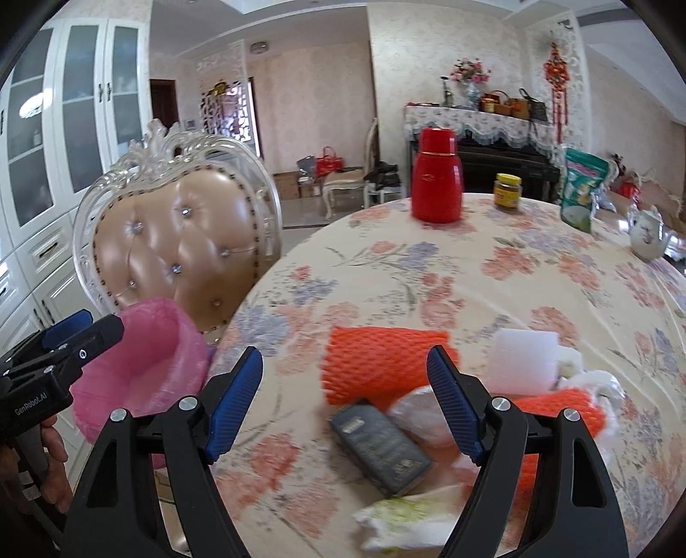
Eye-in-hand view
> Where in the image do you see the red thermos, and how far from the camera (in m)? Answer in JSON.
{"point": [437, 180], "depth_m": 0.566}
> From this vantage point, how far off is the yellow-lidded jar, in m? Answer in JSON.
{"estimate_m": 0.648}
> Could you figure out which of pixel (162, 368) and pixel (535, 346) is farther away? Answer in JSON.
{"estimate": "pixel (162, 368)"}
